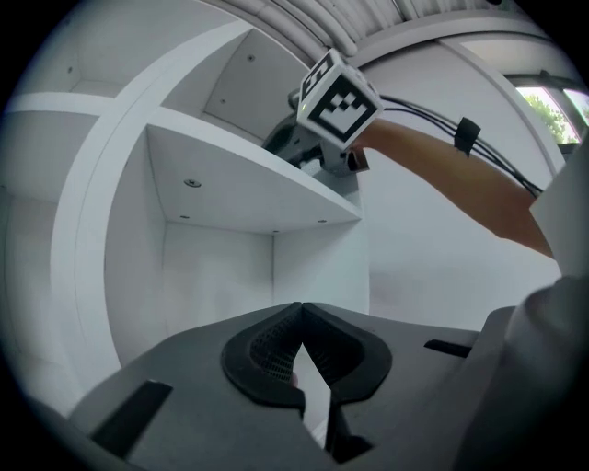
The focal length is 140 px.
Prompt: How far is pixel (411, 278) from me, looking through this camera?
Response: Somewhere near 39.6 cm.

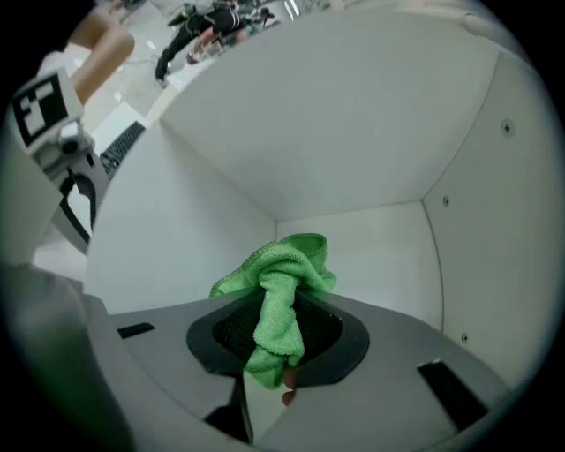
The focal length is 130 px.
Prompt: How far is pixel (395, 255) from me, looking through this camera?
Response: Somewhere near 17.2 cm.

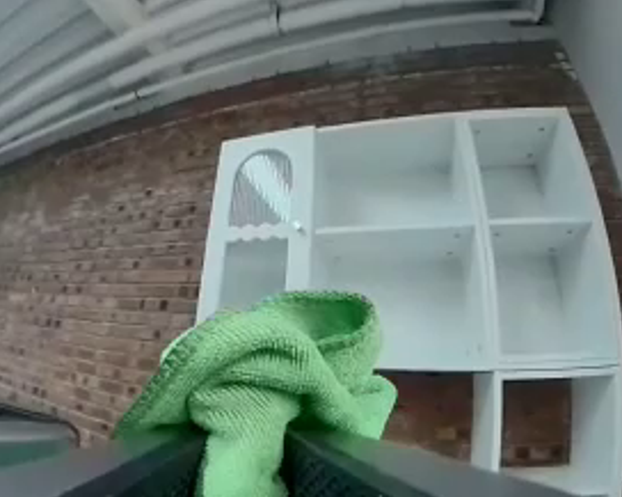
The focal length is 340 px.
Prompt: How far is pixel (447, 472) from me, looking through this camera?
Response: Somewhere near 7.4 cm.

